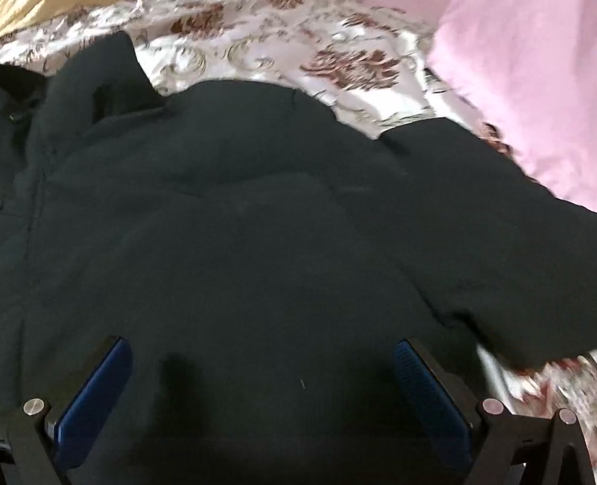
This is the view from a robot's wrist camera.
**Question:** Would you say the spot at (275, 162) is behind the floral bedspread @ (268, 17), depth-wise, from the camera's view? Yes or no?
**Answer:** No.

**Question:** Would you say the black jacket @ (217, 226) is behind the spot at (220, 384), depth-wise, from the camera's view? Yes or no?
**Answer:** Yes.

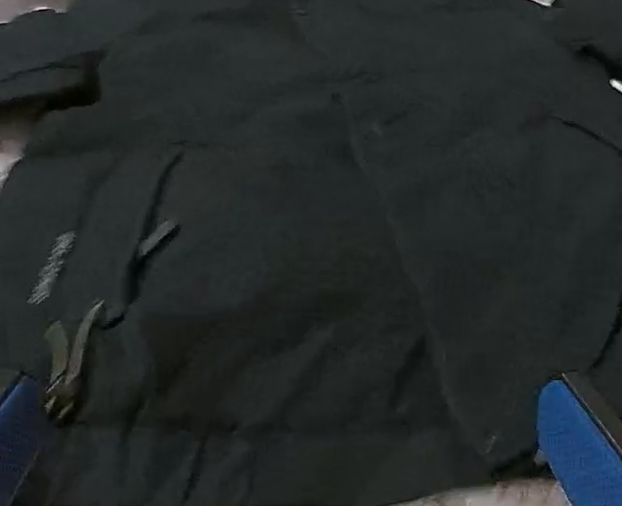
**Question:** Would you say the black jacket @ (350, 192) is behind the spot at (496, 1), depth-wise, from the camera's view? Yes or no?
**Answer:** No.

**Question:** Would you say the spot at (321, 496) is behind the spot at (573, 394), depth-wise, from the camera's view? Yes or no?
**Answer:** Yes.

